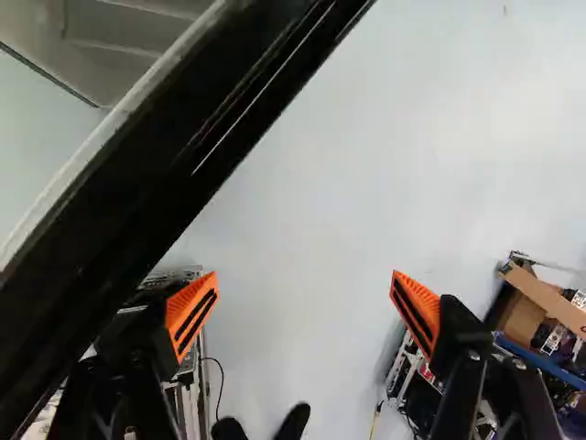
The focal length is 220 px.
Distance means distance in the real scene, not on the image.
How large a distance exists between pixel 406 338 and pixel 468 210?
920 mm

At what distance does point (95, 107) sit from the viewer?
2.093 ft

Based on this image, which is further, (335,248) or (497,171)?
(497,171)

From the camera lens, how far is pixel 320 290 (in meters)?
1.095

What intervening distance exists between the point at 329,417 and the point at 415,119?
175.8cm

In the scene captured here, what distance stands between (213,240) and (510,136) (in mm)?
1965

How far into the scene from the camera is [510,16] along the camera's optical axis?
122.6cm

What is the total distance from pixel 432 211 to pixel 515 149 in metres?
0.852

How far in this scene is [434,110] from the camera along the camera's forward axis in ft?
3.778

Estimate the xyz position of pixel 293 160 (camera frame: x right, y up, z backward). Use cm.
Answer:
(-3.5, 29.0, -91.5)

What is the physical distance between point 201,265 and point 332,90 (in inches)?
35.34

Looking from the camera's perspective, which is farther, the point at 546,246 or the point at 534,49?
the point at 546,246

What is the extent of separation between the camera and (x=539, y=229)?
6.006ft

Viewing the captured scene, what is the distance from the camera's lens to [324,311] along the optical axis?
3.717ft

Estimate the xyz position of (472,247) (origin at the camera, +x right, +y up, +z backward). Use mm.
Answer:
(1189, -118, -1514)

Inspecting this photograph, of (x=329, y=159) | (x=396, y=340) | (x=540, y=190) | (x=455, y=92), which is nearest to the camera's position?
(x=329, y=159)

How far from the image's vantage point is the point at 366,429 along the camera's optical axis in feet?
4.874

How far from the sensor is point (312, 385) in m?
1.203

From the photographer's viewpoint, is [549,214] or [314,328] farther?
[549,214]

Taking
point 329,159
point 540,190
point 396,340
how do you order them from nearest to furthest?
point 329,159 → point 396,340 → point 540,190

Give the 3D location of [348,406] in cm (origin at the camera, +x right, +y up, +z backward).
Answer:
(29.2, -110.3, -135.9)

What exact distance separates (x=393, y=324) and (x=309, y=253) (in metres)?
0.786

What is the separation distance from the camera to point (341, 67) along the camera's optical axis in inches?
36.03
